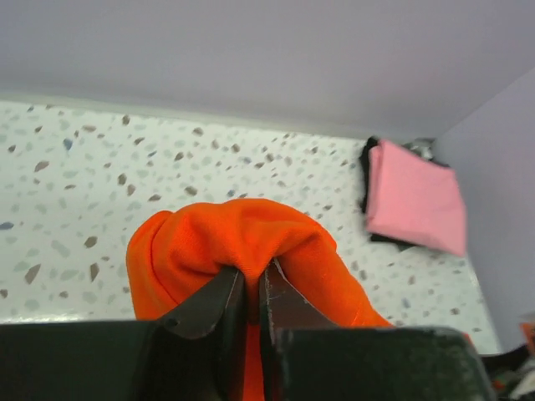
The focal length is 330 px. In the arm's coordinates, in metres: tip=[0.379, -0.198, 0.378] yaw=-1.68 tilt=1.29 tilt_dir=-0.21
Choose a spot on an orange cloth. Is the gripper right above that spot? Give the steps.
Orange cloth: at (179, 248)
Spot straight below the gripper: (254, 256)
Gap right in the image ≈ -0.034 m
Gap up in the image ≈ -0.005 m, after correcting for the viewing angle (in raw pixels, the point is above the landing spot)
Image right, in the arm's axes = (cos(yaw), sin(yaw)) = (cos(-1.68), sin(-1.68)) = (-0.109, -0.994)
Image up, in the arm's axes = (-sin(yaw), cos(yaw)) = (0.994, -0.109)
Move = gap right × image right + gap up × image up = -0.034 × (-0.109, -0.994) + (-0.005) × (0.994, -0.109) = (-0.001, 0.034) m
Target = tip + move = (0.379, -0.198) + (-0.001, 0.034) = (0.378, -0.164) m
Distance to move = √((-0.001)² + 0.034²) = 0.034 m
Lined up (within 0.02 m)? 0.034 ≥ 0.02, so no
